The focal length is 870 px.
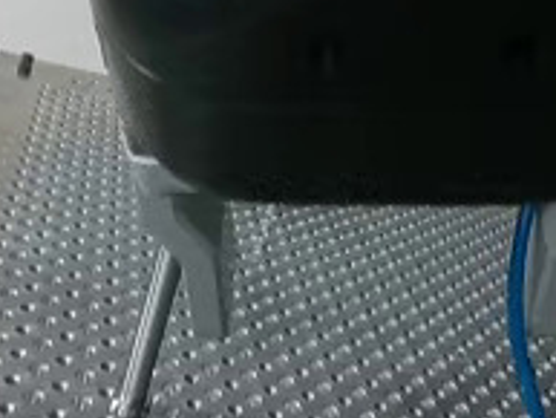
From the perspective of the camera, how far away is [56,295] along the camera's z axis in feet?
1.49

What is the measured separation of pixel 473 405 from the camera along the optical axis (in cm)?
47.0

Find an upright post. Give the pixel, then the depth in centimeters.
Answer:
(151, 335), 36.4 centimeters

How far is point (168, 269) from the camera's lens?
0.35 meters

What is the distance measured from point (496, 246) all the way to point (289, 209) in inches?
7.10

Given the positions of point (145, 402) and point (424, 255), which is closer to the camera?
point (145, 402)

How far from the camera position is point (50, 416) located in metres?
0.37

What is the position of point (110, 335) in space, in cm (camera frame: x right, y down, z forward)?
(-8.3, 6.3, 43.4)

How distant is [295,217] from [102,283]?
0.20m

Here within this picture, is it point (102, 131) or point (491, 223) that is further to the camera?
point (491, 223)

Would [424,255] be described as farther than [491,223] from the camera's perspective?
No

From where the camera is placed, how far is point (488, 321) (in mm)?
572

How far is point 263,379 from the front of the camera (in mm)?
436

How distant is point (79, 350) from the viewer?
0.42 meters

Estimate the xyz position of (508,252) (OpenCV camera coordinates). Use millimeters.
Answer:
(186, 35, 699)

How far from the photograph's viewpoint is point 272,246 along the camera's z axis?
58.2cm

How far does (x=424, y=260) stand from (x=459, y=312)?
0.07m

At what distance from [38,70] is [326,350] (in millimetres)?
415
